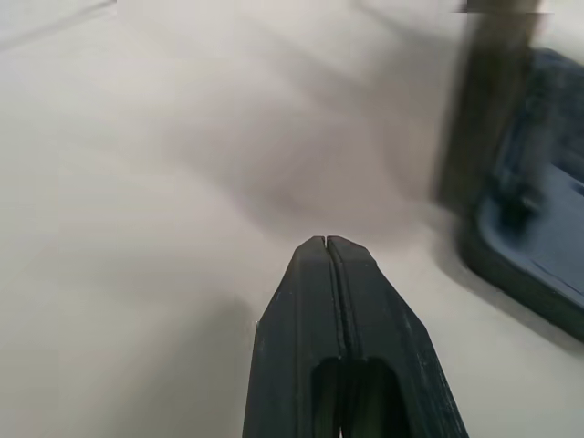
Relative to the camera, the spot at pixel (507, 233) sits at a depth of 0.137 m.
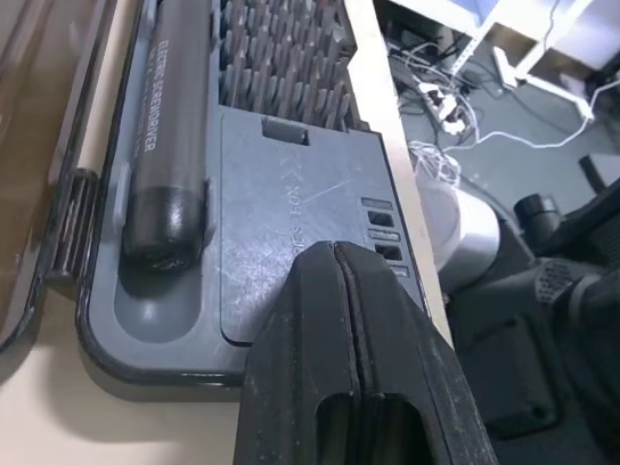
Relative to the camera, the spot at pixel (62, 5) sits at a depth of 0.136 m.
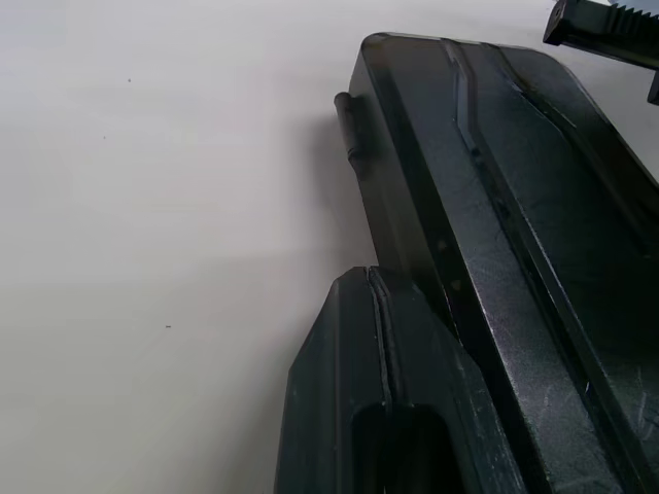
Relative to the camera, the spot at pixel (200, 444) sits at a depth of 0.079 m.
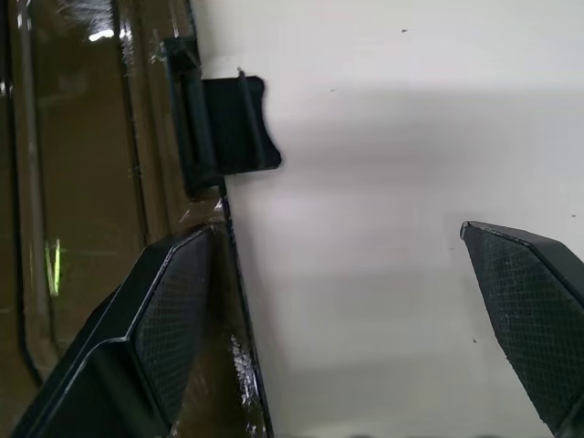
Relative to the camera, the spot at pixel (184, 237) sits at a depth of 0.081 m.
